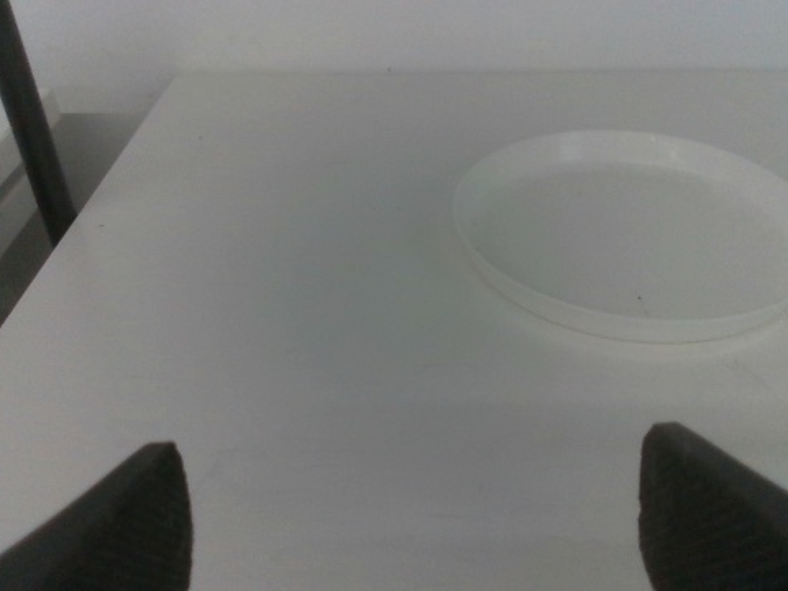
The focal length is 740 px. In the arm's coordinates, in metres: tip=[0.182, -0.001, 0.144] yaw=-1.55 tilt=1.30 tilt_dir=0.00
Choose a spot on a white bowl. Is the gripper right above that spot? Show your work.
White bowl: pixel (641, 233)
Spot straight below the gripper: below the picture
Gap right in the picture ≈ 0.132 m
Gap up in the picture ≈ 0.261 m
Picture right, in the arm's axes = (cos(yaw), sin(yaw)) = (cos(-1.55), sin(-1.55)) = (0.021, -1.000)
Picture up, in the arm's axes = (-sin(yaw), cos(yaw)) = (1.000, 0.021)
Move = gap right * picture right + gap up * picture up = 0.132 * (0.021, -1.000) + 0.261 * (1.000, 0.021) = (0.264, -0.127) m
Goal = tip + move = (0.182, -0.001) + (0.264, -0.127) = (0.446, -0.128) m
Length of the move = sqrt(0.264^2 + (-0.127)^2) = 0.293 m
Lined up (within 0.02 m)? 0.293 >= 0.02, so no
